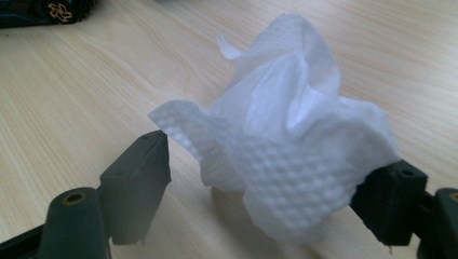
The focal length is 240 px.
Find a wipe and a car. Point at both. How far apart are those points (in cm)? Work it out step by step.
Wipe: at (288, 142), depth ≈ 6.6 cm
Car: at (23, 13), depth ≈ 19.2 cm
Gap in the image plane ≈ 21.1 cm
Depth gap = 19.2 − 6.6 = 12.6 cm
Distance = √(gap in the image plane² + depth gap²) = √(21.1² + 12.6²) = 24.6 cm
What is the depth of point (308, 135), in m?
0.066
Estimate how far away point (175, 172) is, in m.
0.126
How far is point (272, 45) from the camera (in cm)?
8.6
